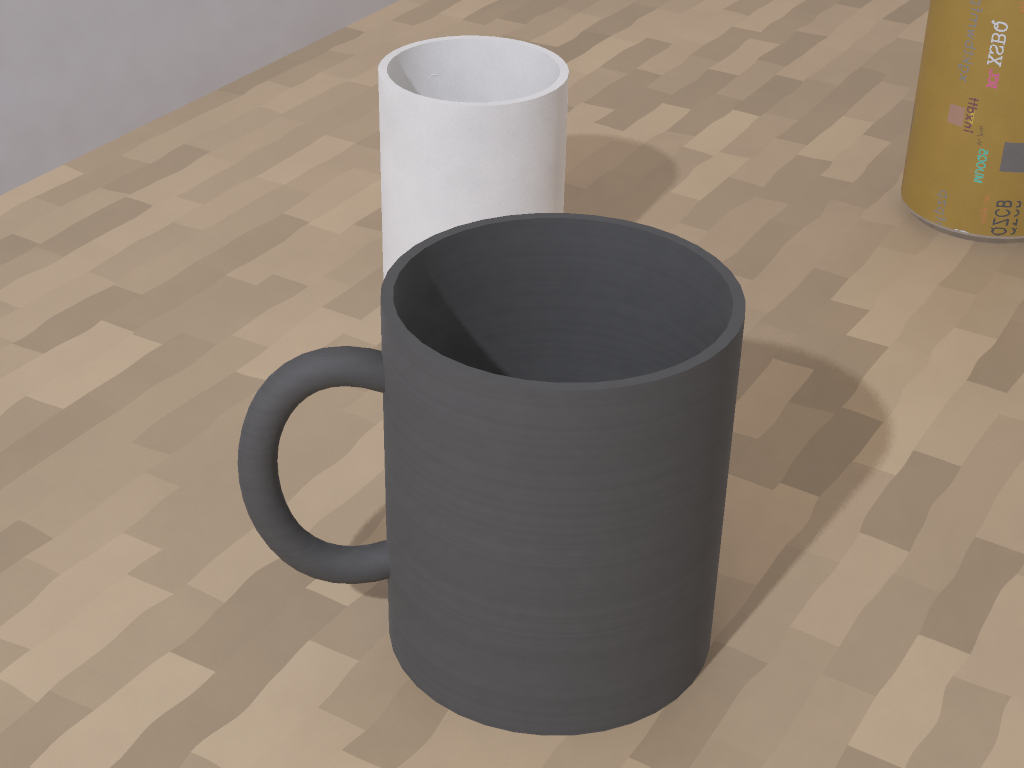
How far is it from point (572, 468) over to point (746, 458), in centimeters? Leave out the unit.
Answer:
16.1
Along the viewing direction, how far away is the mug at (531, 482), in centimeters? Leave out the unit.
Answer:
37.9
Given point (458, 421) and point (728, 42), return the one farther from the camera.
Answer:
point (728, 42)
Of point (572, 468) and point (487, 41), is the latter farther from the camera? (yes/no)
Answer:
Yes
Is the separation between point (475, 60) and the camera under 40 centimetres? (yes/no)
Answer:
No
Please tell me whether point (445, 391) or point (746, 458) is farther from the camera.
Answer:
point (746, 458)
